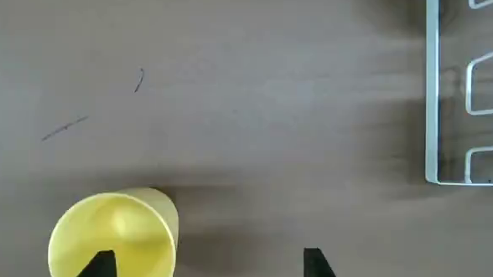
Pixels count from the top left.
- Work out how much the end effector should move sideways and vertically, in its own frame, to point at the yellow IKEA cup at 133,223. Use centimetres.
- It's 6.9 centimetres to the left and 2.5 centimetres down.
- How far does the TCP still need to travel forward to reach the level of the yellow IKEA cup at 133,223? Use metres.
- Around 0.098 metres forward.
